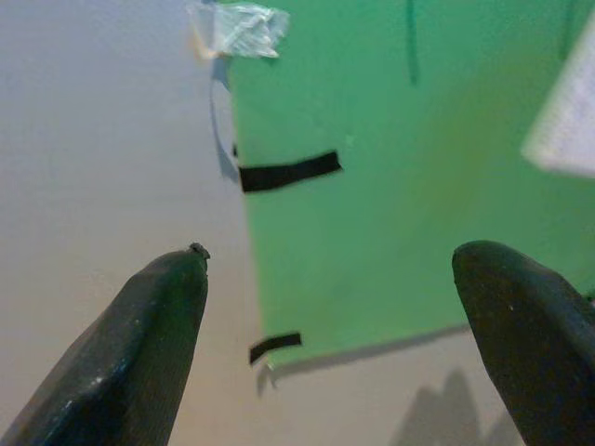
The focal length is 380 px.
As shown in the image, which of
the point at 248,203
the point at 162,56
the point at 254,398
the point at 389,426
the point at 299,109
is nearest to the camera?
the point at 162,56

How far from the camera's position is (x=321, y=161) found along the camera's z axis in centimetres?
20.8

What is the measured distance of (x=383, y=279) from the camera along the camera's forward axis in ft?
0.880

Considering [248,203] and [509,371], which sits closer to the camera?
[509,371]

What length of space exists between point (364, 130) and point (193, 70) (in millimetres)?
90

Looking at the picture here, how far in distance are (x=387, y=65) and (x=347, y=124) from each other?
34mm

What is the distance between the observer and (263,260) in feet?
0.782

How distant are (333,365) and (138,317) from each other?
28.3 centimetres

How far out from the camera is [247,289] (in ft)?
0.818

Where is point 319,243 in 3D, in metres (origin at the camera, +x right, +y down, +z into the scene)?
(0.012, 0.014, 0.239)

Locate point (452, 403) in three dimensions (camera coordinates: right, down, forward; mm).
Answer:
(170, 204, 424)

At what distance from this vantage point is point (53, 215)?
19.8 centimetres

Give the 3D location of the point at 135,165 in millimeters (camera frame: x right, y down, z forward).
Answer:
(-84, -29, 191)

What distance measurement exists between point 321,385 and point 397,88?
26.0cm

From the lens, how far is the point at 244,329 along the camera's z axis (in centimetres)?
27.0

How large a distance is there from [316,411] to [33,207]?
297 millimetres

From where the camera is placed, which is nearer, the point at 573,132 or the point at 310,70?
the point at 310,70

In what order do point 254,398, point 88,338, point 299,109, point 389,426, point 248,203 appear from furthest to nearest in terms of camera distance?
1. point 389,426
2. point 254,398
3. point 248,203
4. point 299,109
5. point 88,338

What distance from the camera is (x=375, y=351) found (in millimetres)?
322

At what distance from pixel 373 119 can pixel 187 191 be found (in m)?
0.106

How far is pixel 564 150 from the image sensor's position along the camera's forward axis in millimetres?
235

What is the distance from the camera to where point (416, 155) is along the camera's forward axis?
0.218 metres

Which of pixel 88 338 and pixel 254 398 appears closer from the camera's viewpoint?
pixel 88 338
